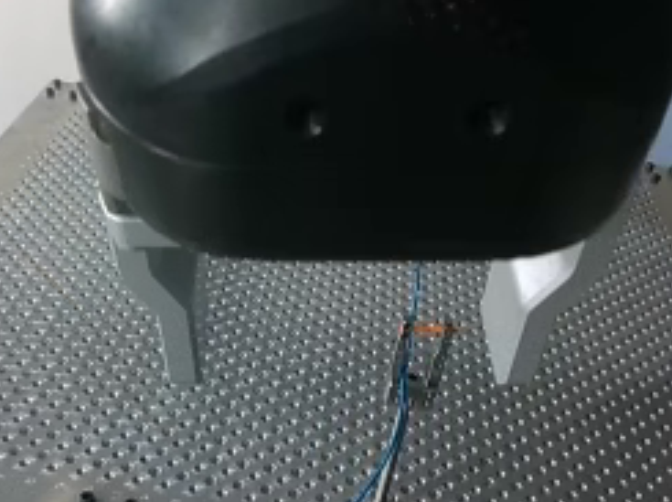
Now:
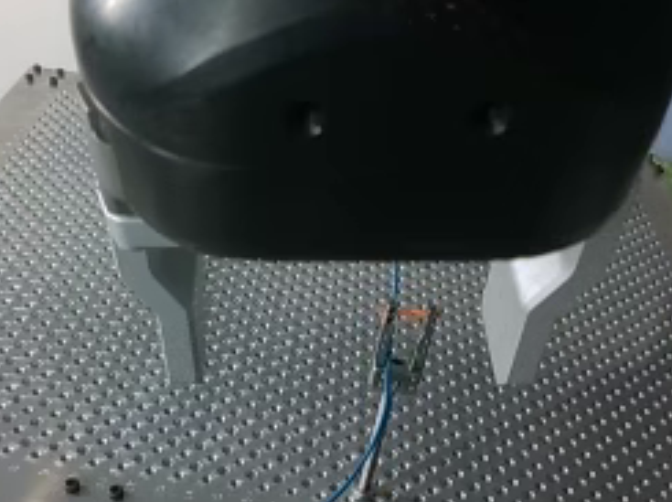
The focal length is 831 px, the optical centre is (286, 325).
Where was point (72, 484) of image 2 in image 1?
[87, 497]
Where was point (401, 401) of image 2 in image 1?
[417, 416]
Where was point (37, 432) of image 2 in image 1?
[53, 445]
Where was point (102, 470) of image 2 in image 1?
[118, 483]
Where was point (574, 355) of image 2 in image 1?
[593, 369]
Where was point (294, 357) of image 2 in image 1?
[310, 371]
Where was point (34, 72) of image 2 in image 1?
[54, 86]
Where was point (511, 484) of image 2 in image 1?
[529, 500]
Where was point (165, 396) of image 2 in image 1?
[181, 409]
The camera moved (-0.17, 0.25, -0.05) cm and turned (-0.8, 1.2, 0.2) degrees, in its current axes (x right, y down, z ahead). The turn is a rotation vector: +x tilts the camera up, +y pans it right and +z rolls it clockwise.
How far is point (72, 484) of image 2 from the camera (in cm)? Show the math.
Match in image 1: (87, 497)
Lens distortion: small
Without the rotation = (87, 497) rotated by (0.8, -1.2, -0.2) degrees = (70, 487)
Shift in y = 487 − 484 = 3 px, too small to triangulate
Estimated depth ≈ 56.2 cm
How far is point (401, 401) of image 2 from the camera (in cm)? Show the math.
Match in image 1: (417, 416)
Lens distortion: small
Without the rotation = (417, 416) rotated by (0.8, -1.2, -0.2) degrees = (399, 404)
Shift in y = 404 − 401 = 3 px, too small to triangulate
Estimated depth ≈ 66.4 cm
